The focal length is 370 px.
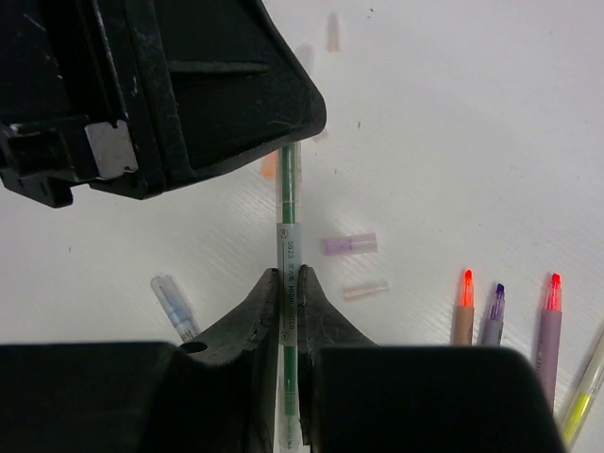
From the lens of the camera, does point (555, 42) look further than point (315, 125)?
Yes

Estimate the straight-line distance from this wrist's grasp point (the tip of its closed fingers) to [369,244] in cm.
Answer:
14.0

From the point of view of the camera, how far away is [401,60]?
30.5 centimetres

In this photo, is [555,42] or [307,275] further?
[555,42]

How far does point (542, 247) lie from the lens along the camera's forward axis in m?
0.261

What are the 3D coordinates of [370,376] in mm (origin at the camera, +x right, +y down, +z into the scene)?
(6, 13, 33)

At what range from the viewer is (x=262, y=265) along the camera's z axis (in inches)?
11.27

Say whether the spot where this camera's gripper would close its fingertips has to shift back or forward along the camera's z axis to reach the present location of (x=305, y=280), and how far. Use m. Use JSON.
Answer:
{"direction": "back", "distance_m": 0.023}

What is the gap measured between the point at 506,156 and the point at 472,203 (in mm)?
45

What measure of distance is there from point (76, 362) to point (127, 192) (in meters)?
0.053

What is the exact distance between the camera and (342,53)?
0.314m

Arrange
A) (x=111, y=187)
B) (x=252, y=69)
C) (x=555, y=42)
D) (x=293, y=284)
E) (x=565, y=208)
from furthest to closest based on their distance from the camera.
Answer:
(x=555, y=42) > (x=565, y=208) > (x=293, y=284) > (x=252, y=69) > (x=111, y=187)

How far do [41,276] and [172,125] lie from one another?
309mm

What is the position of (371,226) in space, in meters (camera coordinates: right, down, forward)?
(0.051, -0.002, 0.281)

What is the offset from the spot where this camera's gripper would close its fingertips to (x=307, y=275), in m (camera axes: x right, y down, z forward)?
(0.006, -0.003, -0.016)

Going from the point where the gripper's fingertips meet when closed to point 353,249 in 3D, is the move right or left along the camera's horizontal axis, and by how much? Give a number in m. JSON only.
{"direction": "right", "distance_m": 0.042}

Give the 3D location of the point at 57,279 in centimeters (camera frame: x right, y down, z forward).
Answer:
(-20.5, 4.2, 30.7)

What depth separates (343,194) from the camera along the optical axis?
0.289 meters

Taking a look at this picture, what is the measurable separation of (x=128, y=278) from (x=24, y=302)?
0.311ft

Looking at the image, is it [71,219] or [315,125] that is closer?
[315,125]

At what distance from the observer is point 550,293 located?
0.827ft

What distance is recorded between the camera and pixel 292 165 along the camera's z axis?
14.3 centimetres

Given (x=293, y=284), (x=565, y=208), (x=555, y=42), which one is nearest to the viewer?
(x=293, y=284)

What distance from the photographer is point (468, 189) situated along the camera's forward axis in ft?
0.908

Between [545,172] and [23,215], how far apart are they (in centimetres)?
42.9

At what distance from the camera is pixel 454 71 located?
29.7 centimetres

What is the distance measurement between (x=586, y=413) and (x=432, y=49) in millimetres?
284
